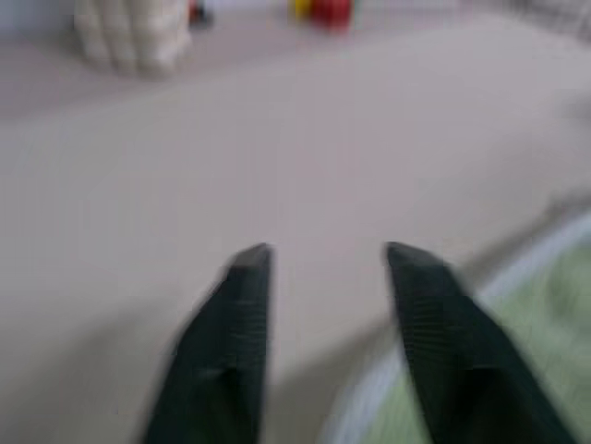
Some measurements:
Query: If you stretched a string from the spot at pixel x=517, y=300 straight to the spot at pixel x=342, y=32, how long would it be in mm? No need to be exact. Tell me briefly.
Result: Just about 418 millimeters.
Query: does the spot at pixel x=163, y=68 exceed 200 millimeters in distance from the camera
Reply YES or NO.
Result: YES
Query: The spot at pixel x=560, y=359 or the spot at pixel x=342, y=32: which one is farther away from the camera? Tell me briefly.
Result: The spot at pixel x=342, y=32, it's more distant.
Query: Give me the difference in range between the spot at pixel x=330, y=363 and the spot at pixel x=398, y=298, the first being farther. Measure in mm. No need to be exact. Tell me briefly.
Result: 57 millimeters.
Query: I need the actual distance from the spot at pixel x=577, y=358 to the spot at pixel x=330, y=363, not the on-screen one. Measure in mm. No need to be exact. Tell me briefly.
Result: They're about 112 millimeters apart.
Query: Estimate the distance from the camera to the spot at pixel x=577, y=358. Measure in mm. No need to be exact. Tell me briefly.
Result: I'd estimate 161 millimeters.
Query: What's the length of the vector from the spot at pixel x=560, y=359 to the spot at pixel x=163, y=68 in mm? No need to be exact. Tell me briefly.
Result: 384 millimeters
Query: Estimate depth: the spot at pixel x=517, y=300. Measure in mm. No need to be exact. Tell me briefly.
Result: 180 millimeters from the camera.
